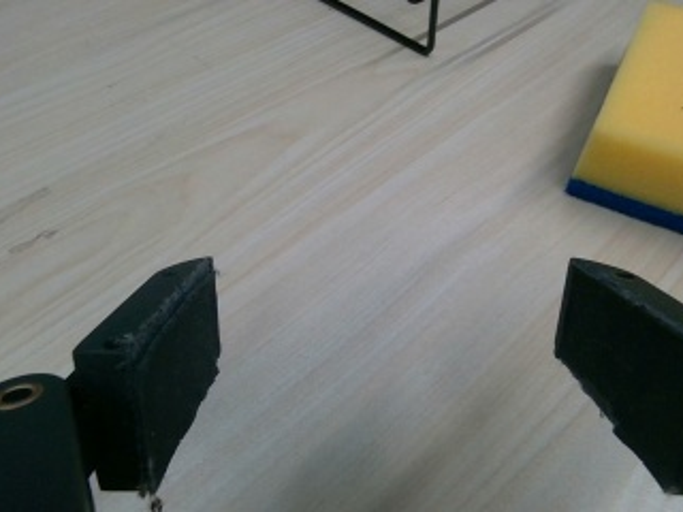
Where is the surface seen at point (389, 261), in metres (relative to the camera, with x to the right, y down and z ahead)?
(0.018, 0.002, 0.175)

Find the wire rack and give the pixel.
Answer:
[393, 33]

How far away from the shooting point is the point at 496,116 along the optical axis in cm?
22.2

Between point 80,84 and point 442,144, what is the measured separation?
0.655 ft

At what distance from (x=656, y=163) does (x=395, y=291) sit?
10.1cm

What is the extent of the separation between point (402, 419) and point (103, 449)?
93 millimetres

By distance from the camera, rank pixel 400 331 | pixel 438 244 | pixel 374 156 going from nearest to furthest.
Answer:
pixel 400 331 < pixel 438 244 < pixel 374 156

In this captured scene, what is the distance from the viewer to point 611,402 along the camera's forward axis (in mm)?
83

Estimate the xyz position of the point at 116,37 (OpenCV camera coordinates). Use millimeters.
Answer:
(-138, -134, 284)

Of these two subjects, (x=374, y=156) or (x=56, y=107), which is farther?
(x=56, y=107)

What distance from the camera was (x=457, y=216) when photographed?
0.611 feet

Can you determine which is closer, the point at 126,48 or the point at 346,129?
the point at 346,129

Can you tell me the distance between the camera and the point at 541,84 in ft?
0.773

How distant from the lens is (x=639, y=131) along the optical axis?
16.1 cm

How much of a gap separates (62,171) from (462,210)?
7.12 inches

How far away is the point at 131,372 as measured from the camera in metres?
0.065

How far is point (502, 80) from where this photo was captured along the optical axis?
9.43 inches

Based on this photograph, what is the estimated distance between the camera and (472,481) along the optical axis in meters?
0.130
